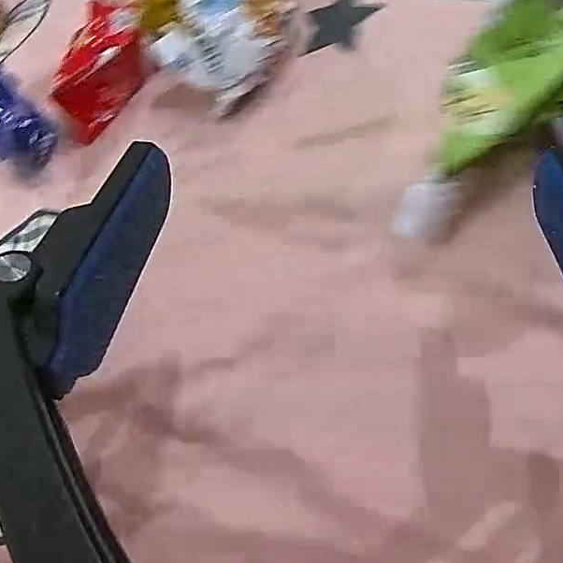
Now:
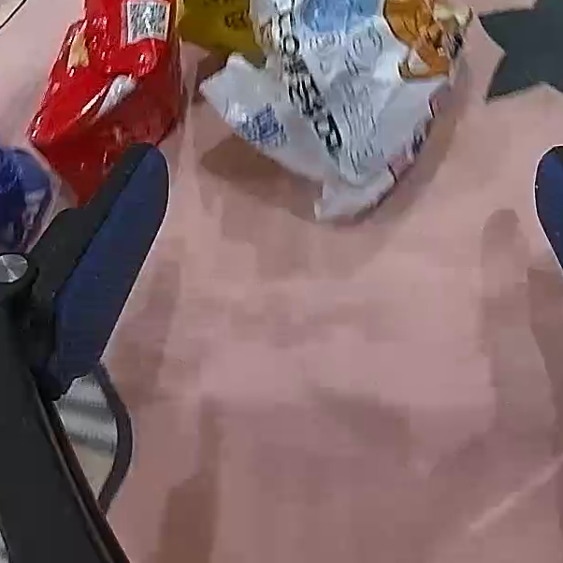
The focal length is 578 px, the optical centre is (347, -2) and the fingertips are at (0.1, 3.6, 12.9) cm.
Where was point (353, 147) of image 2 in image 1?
[223, 69]
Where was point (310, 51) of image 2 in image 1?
[204, 24]
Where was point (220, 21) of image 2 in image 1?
[167, 17]
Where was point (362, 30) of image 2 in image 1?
[231, 13]
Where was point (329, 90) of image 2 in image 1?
[212, 43]
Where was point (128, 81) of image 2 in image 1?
[114, 49]
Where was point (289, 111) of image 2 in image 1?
[193, 55]
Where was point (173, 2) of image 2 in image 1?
[140, 8]
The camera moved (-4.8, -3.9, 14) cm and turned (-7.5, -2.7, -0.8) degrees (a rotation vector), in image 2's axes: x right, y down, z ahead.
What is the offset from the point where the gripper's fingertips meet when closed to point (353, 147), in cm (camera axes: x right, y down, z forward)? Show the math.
In image 1: (223, 69)
Lens distortion: small
With the camera's turn undone = (223, 69) rotated by (7.5, 2.7, 0.8) degrees = (252, -9)
Shift in y = -9 - 147 = -156 px
Pixels from centre = -9 - (-2) = -7 px
Depth = (focal length * move down - pixels from centre * move ahead) / shift = (578 * (-3.9) - (-7) * 14) / (-156) = (-2254.2 - (-98)) / (-156) = -2156.2 / (-156) = 13.8 cm
Right of the camera = (x - centre x) * depth / focal length = (353 - 347) * 13.8 / 578 = 0.1 cm
Down from the camera = (y - centre y) * depth / focal length = (147 - (-2)) * 13.8 / 578 = 3.6 cm
From the fingertips = (right, down, depth) - fingertips = (0.1, 3.6, 13.8) - (0.1, 3.6, 12.9) = (0.0, 0.0, 0.9) cm
Is that point where the fingertips would close? maybe
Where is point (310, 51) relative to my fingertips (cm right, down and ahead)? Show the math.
In image 1: (204, 24)
Lens distortion: small
With the camera's turn undone = (204, 24) rotated by (7.5, 2.7, 0.8) degrees = (232, -53)
Shift in y = -53 - 51 = -104 px
Pixels from centre = -53 - (-2) = -51 px
Depth = (focal length * move down - pixels from centre * move ahead) / shift = (578 * (-3.9) - (-51) * 14) / (-104) = (-2254.2 - (-714)) / (-104) = -1540.2 / (-104) = 14.8 cm
Right of the camera = (x - centre x) * depth / focal length = (310 - 347) * 14.8 / 578 = -0.9 cm
Down from the camera = (y - centre y) * depth / focal length = (51 - (-2)) * 14.8 / 578 = 1.4 cm
From the fingertips = (right, down, depth) - fingertips = (-0.9, 1.4, 14.8) - (0.1, 3.6, 12.9) = (-1.0, -2.2, 1.9) cm
Is that point where the fingertips would close? no
